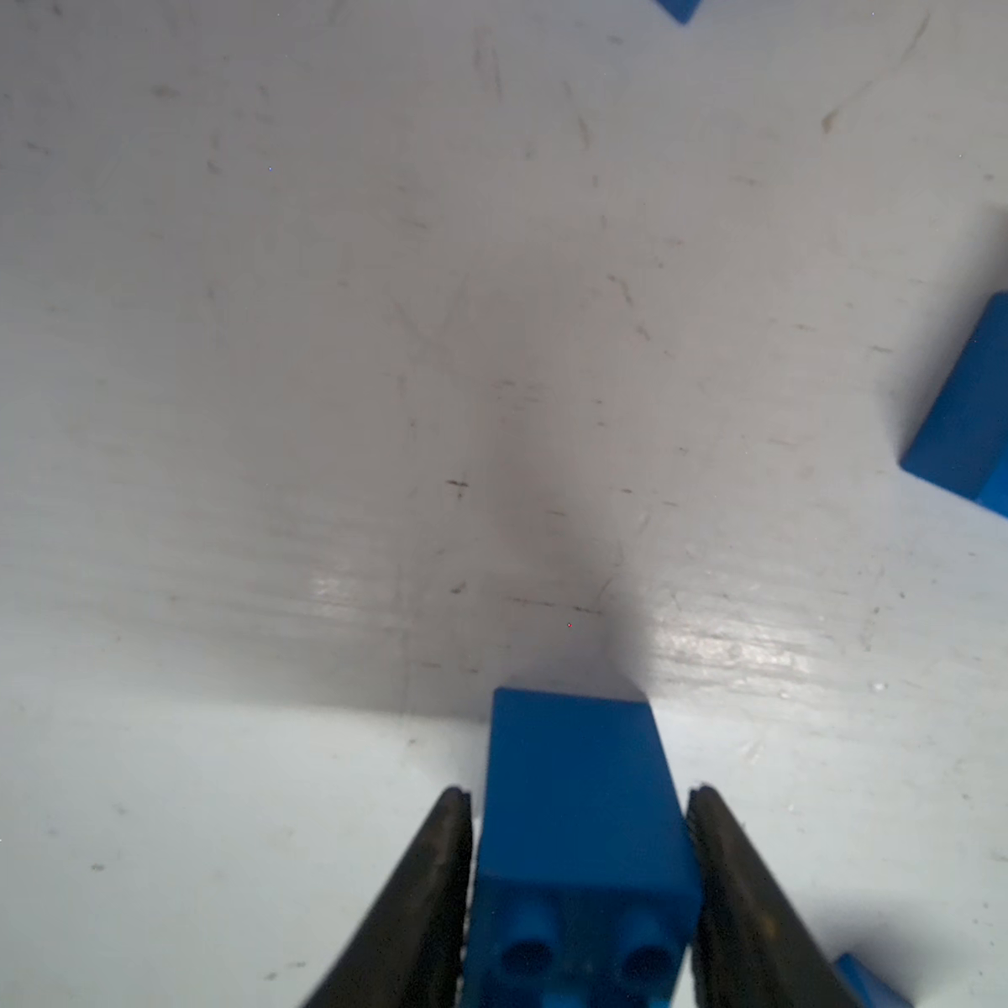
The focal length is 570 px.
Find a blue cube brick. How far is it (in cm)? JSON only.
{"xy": [587, 887], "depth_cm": 7.2}
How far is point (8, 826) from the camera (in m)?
0.109
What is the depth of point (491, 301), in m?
0.089
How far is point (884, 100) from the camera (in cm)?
8.4
